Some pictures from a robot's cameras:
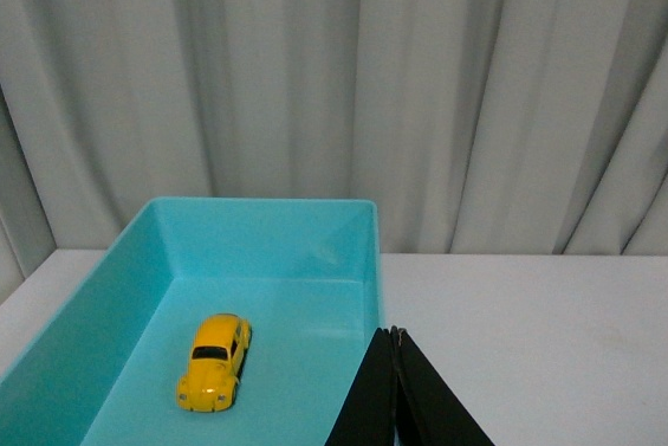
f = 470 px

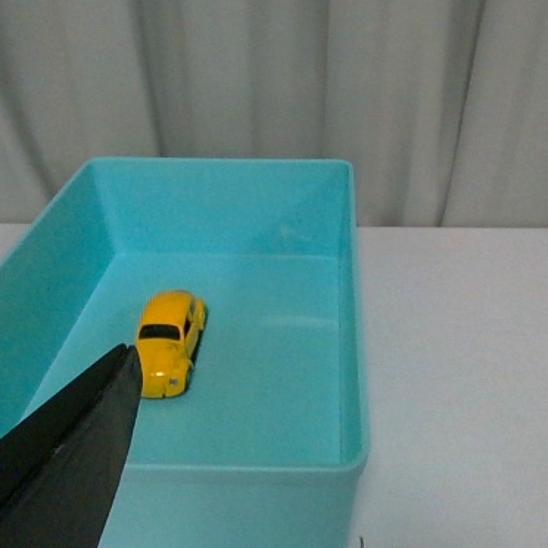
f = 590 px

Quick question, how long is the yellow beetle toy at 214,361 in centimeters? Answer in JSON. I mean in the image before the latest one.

{"result_cm": 8.8}

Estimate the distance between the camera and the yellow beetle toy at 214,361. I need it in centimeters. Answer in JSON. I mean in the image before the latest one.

{"result_cm": 38.8}

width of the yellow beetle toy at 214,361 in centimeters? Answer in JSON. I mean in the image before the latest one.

{"result_cm": 4.3}

